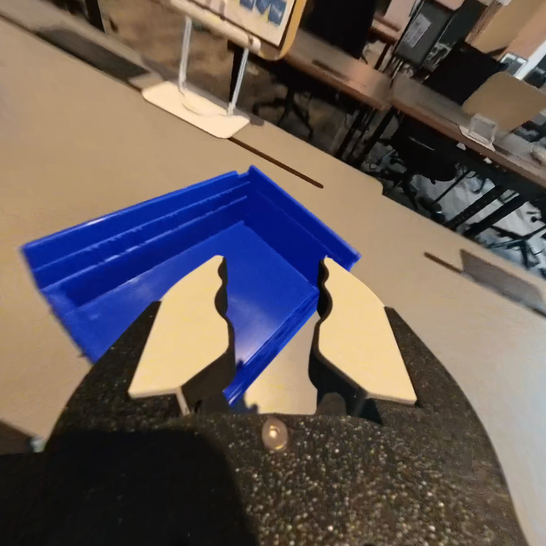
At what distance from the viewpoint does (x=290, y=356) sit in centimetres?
31.5

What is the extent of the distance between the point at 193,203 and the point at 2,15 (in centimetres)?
78.4

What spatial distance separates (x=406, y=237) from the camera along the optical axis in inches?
23.35

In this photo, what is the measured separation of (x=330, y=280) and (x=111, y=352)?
0.085 meters

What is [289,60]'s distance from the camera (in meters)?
1.362

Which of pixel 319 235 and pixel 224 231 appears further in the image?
pixel 224 231

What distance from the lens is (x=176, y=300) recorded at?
89 mm

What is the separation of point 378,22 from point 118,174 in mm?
4380

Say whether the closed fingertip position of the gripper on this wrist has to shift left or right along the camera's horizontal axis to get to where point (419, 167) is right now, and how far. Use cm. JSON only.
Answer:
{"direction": "right", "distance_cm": 119.8}

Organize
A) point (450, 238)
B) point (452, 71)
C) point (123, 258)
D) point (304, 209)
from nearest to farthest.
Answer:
point (123, 258) → point (304, 209) → point (450, 238) → point (452, 71)

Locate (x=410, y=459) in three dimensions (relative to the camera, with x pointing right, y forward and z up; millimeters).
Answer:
(27, 45, -37)

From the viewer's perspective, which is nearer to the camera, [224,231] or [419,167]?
[224,231]

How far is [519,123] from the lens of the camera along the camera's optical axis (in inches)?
53.05

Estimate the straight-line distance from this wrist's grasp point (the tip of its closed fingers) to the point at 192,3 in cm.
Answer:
65.9

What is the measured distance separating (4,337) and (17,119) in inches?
15.65

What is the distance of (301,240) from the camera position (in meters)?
0.357

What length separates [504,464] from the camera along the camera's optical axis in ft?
1.119

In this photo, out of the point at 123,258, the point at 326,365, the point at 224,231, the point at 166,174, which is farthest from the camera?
the point at 166,174

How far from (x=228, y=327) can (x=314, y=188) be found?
0.531 m

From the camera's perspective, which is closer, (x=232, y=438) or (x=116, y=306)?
(x=232, y=438)

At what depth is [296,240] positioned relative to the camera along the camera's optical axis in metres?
0.363

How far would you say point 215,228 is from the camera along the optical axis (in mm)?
375

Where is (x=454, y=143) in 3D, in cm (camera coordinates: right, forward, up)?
(115.8, 146.3, 82.5)

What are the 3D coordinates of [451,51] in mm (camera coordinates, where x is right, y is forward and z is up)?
(1373, 1760, 1698)

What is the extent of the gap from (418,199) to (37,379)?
281.3cm

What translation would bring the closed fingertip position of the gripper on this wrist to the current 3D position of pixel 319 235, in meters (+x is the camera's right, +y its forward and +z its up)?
(0.068, 0.189, 0.044)

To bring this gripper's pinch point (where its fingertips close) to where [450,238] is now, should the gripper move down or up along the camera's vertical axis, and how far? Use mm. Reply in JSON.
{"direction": "up", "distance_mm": 90}
